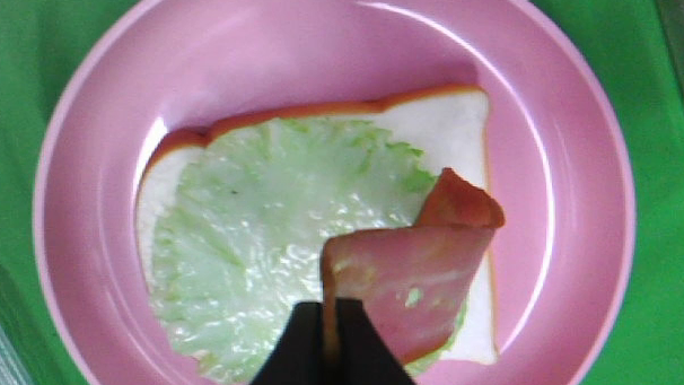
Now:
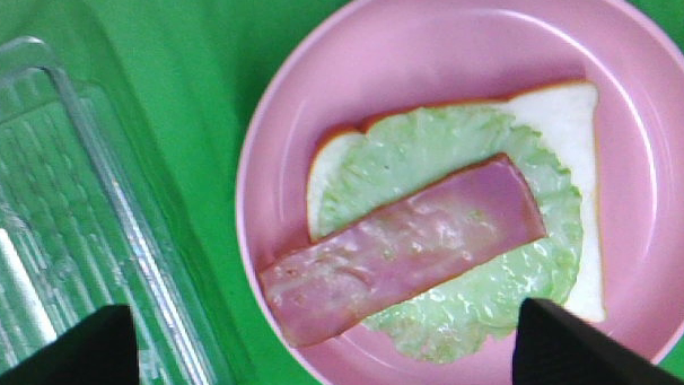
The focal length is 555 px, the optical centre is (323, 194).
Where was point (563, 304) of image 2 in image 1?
[447, 346]
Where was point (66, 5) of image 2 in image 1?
out of view
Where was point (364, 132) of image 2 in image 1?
[205, 147]
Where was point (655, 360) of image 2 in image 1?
out of view
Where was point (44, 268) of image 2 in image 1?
out of view
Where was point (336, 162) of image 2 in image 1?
[171, 183]
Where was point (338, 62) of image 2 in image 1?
[169, 54]
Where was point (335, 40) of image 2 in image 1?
[159, 26]
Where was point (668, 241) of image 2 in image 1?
[564, 270]
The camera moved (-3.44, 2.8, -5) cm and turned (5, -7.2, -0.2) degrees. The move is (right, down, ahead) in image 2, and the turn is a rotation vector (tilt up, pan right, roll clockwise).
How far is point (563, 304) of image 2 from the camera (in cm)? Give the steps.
Same point in image 1: (447, 346)
Lens distortion: small
Without the rotation = (447, 346) rotated by (-5, 7.2, 0.2) degrees = (527, 407)
Shift in y = 407 - 304 = 103 px
Pixels from centre = 407 - 194 = 213 px
Depth = (focal length · move down - pixels from centre · move ahead) / shift = (555 · 2.8 - 213 · (-5)) / 103 = (1554 - (-1065)) / 103 = 2619 / 103 = 25.4 cm
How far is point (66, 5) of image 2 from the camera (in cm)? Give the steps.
Same point in image 1: out of view, so can't triangulate
Depth by eye ≈ 27.0 cm
